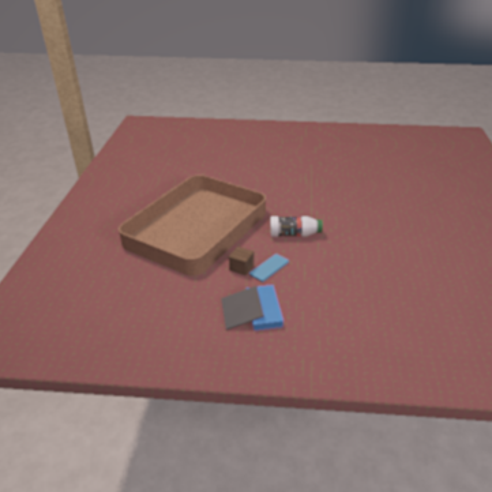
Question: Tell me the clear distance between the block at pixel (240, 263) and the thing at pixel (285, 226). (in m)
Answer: 0.096 metres

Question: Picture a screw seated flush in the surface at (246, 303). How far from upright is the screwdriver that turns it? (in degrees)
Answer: 18°

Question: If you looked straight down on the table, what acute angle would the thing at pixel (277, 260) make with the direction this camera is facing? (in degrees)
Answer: 43°

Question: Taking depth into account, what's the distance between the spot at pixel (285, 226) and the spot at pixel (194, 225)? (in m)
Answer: 0.214 metres

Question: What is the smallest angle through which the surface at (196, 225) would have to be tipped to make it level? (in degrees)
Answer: 0°

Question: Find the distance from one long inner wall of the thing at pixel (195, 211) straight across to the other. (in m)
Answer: 0.210 metres

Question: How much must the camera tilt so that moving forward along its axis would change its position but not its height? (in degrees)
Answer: 37°

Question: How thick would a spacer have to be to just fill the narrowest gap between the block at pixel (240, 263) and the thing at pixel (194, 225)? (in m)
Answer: 0.039 metres

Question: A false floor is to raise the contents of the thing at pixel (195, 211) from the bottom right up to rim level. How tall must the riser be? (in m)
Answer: 0.040 metres

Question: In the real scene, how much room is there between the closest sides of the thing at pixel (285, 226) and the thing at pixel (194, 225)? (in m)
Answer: 0.039 metres

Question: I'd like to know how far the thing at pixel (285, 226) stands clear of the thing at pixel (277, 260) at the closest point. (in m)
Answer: 0.057 metres

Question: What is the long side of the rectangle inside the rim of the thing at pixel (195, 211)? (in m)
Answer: 0.289 metres

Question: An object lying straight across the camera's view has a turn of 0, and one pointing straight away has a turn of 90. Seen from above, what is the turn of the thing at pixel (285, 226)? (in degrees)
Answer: 0°

